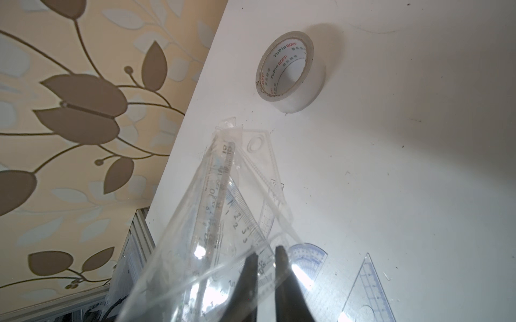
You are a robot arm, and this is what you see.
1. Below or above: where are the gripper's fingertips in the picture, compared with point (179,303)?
above
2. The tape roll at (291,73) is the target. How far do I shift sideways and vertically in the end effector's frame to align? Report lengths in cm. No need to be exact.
5 cm right; 7 cm up
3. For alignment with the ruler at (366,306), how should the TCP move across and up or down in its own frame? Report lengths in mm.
109 mm right; 130 mm down
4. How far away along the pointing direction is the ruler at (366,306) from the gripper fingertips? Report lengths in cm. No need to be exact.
4 cm
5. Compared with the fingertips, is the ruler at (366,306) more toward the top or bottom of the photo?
bottom
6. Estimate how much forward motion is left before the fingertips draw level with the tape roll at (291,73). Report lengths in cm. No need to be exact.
27 cm
